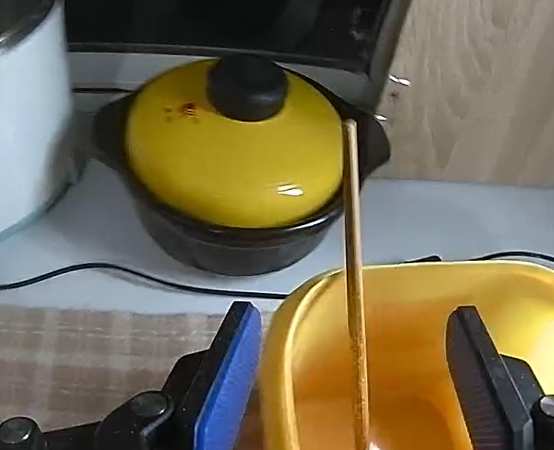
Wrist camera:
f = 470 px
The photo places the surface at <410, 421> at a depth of 25.8 centimeters.
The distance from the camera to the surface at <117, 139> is 27.5 centimeters.
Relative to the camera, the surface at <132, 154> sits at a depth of 26.8 centimeters.
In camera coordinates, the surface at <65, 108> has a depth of 30.1 centimeters.
